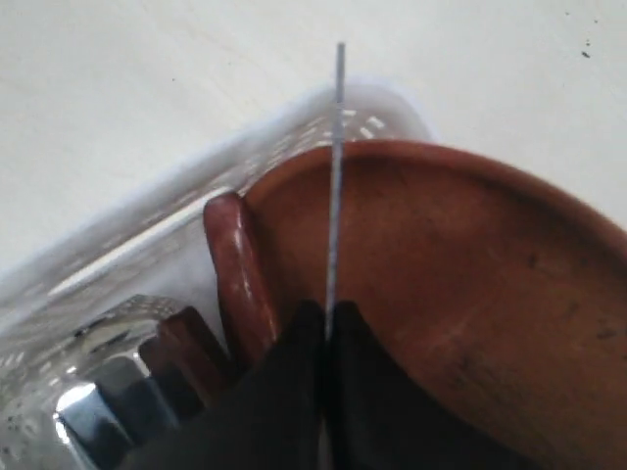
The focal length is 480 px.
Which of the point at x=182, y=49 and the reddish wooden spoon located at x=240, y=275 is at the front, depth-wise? the reddish wooden spoon located at x=240, y=275
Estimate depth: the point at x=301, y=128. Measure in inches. 8.1 inches
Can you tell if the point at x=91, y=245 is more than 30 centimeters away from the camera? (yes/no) no
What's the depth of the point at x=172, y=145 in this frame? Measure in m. 0.191 meters
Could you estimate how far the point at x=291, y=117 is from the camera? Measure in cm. 20.4 centimeters
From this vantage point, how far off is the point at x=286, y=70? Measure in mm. 205 millimeters
